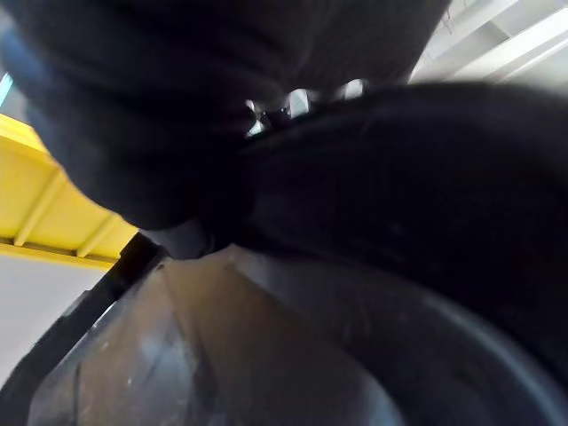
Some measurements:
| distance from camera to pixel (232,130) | 6 cm |
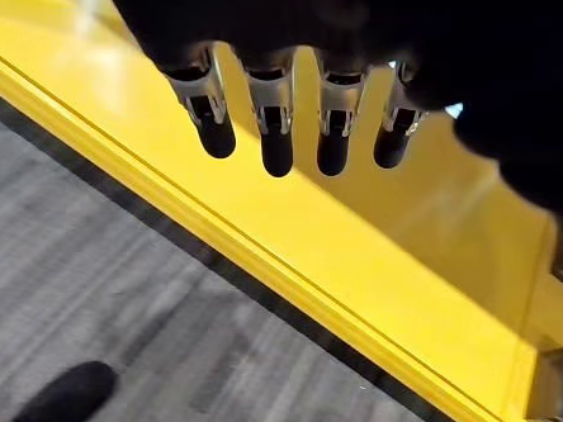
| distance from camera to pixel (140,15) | 8 cm |
